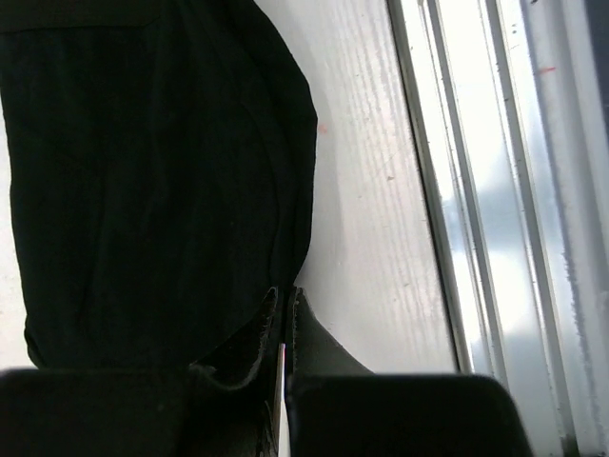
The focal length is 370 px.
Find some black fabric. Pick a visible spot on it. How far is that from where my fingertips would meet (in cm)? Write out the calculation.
Where the fingertips would meet: pixel (290, 292), depth: about 14.8 cm
Black fabric: pixel (162, 135), depth: about 19.3 cm
Ahead = object depth - fingertip depth = 19.3 - 14.8 = 4.5 cm
Right of the fingertips: about -6.9 cm
Down from the fingertips: about -7.4 cm
Total distance = sqrt(ahead^2 + right^2 + down^2) = sqrt(4.5^2 + (-6.9)^2 + (-7.4)^2) = 11.1 cm
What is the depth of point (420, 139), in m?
0.20
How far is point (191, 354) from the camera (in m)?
0.20
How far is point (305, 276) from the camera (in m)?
0.21
